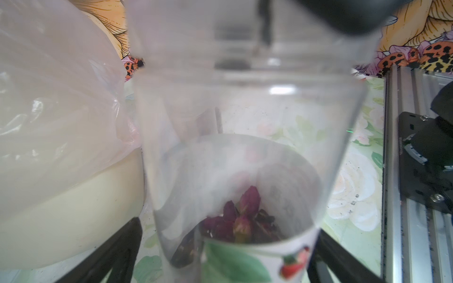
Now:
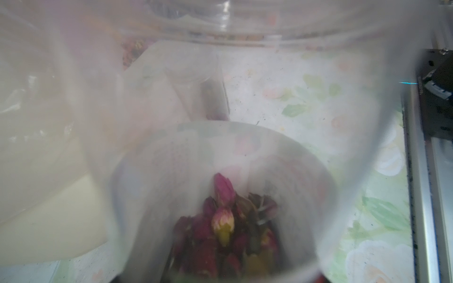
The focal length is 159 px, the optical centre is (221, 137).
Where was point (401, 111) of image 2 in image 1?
[382, 167]
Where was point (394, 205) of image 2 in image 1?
[366, 262]
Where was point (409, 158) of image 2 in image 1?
[384, 216]
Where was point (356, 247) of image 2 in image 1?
out of view
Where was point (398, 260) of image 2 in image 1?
out of view
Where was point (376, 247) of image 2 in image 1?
out of view
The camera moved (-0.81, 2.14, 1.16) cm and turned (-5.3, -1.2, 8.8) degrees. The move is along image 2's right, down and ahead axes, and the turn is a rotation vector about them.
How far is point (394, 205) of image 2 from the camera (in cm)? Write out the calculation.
Match in image 1: (366, 262)
Lens distortion: small, but non-square pixels can throw off triangulation
Estimated depth ≈ 20.7 cm
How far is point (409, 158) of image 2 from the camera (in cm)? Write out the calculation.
Match in image 1: (384, 216)
Lens distortion: small, but non-square pixels can throw off triangulation
Estimated depth ≈ 23.3 cm
